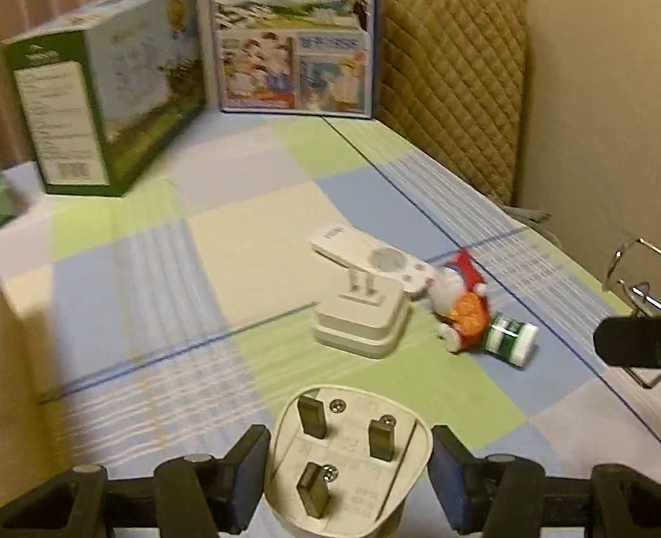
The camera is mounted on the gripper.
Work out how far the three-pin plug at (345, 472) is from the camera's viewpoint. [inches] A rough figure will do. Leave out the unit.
5
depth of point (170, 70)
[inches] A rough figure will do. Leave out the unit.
24
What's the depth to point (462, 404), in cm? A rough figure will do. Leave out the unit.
32
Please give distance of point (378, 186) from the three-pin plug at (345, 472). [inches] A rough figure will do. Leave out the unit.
17
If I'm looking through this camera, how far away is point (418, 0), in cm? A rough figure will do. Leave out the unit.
73
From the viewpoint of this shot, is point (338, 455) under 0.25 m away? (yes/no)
Yes
